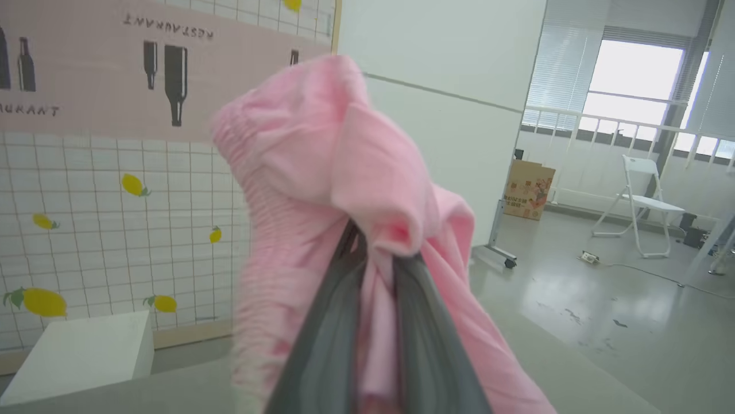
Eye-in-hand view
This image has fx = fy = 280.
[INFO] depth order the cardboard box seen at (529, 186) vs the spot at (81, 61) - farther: cardboard box seen at (529, 186)
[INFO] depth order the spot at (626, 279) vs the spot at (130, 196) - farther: spot at (626, 279)
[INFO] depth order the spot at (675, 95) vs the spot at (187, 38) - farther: spot at (675, 95)
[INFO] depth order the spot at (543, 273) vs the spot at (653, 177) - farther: spot at (653, 177)
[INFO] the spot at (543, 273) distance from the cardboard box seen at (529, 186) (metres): 1.32
